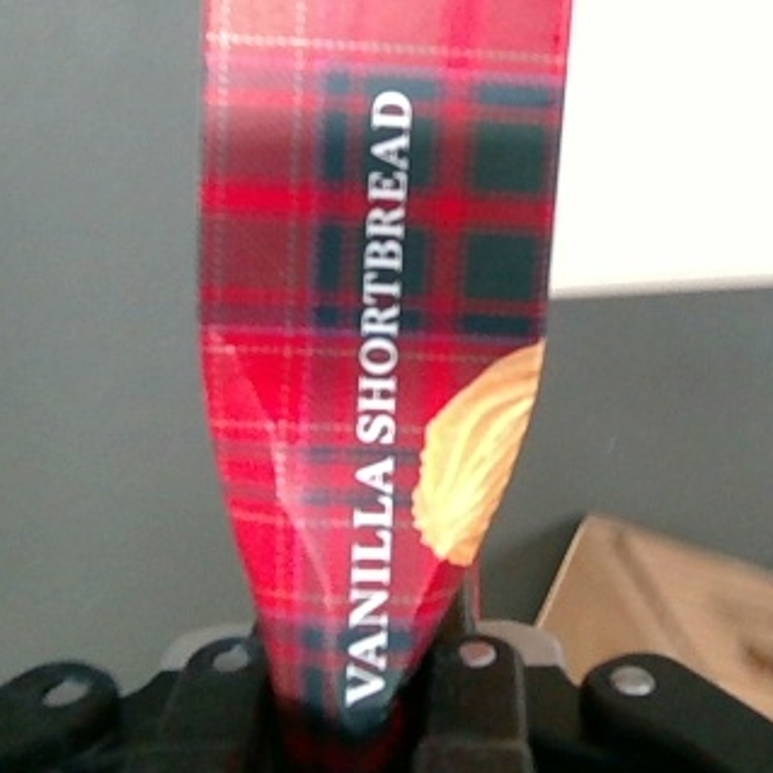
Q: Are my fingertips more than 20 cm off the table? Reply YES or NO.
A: YES.
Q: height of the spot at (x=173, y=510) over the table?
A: 0.0 cm.
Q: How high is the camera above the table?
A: 50.4 cm.
